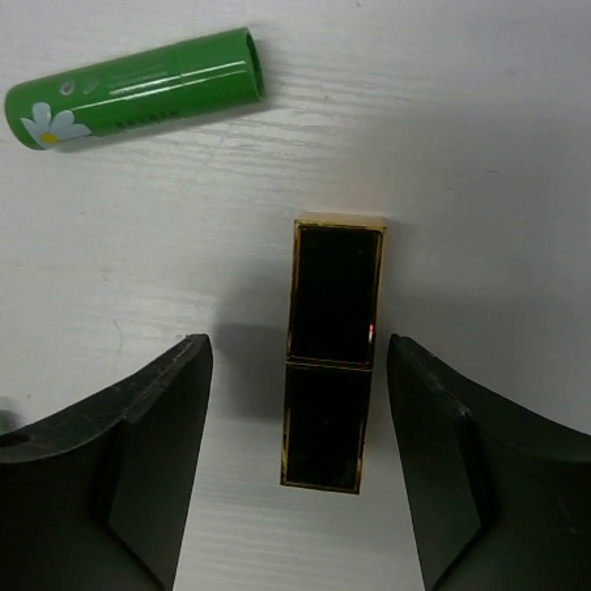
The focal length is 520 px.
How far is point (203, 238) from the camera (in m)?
0.153
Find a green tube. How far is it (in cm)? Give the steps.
Location: (211, 73)
Opposite edges: (125, 57), (141, 126)
Size in the image = sqrt((141 - 125)^2 + (126 - 57)^2) = 71 px
Physical size: about 1.7 cm
Distance = focal length * physical size / size in the image = 520 * 1.7 / 71 = 12.5 cm
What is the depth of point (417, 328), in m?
0.151
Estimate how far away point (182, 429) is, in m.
0.118
